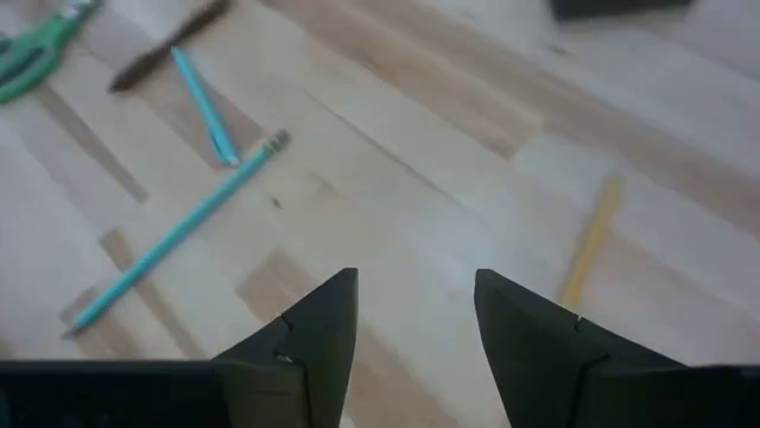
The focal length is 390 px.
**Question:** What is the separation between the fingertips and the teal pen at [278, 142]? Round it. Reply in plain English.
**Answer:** That's about 8in.

